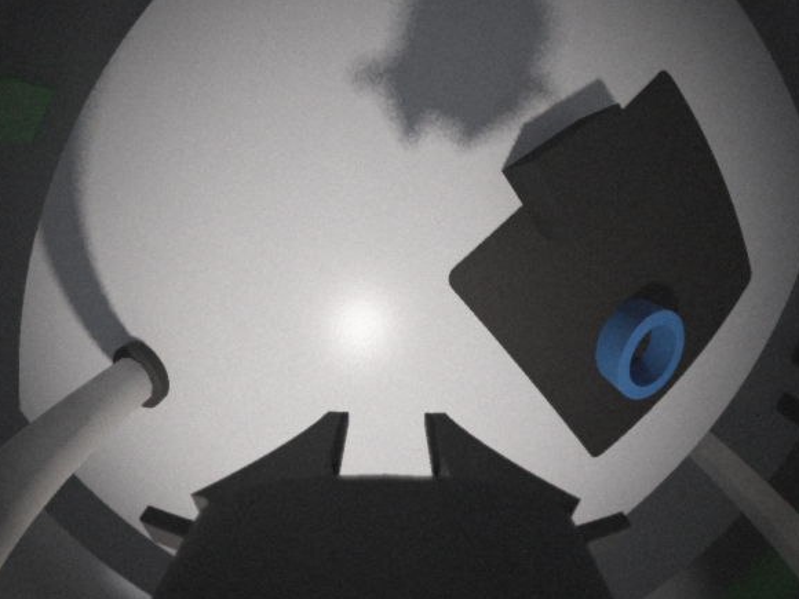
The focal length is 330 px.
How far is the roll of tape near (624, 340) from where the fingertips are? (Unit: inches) 11.8 inches
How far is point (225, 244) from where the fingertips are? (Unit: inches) 10.8 inches
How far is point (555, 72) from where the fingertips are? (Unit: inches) 14.0 inches
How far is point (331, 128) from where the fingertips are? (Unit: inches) 10.5 inches
